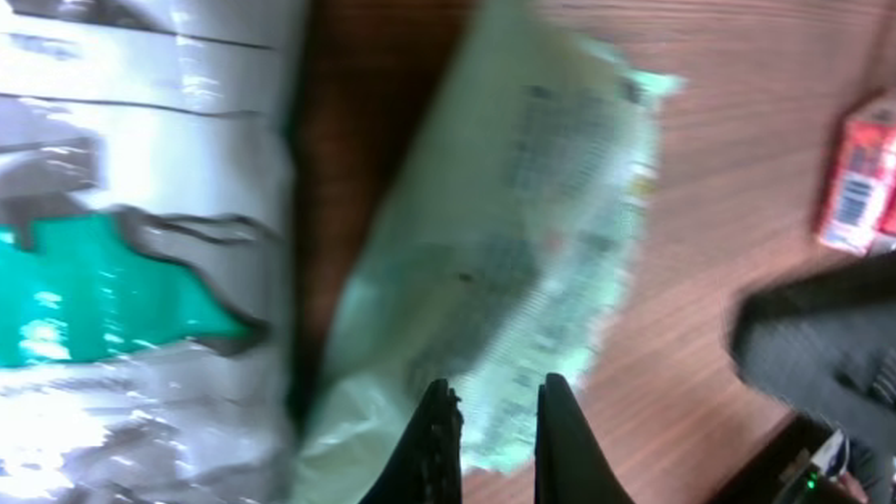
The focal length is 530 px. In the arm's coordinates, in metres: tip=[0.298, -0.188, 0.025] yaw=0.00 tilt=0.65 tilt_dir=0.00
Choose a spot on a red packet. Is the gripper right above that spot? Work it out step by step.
Red packet: pixel (882, 126)
Spot straight below the gripper: (467, 367)
Error right in the image ≈ 0.242 m
Error up in the image ≈ 0.007 m
Image right, in the arm's axes = (cos(yaw), sin(yaw)) = (cos(0.00), sin(0.00)) = (1.000, 0.000)
Image up, in the arm's axes = (-sin(yaw), cos(yaw)) = (0.000, 1.000)
Move = error right × image right + error up × image up = 0.242 × (1.000, 0.000) + 0.007 × (0.000, 1.000) = (0.242, 0.007) m
Goal = tip + move = (0.298, -0.188) + (0.242, 0.007) = (0.540, -0.181) m
Length of the move = √(0.242² + 0.007²) = 0.242 m
Lined up (within 0.02 m)? 0.242 ≥ 0.02, so no
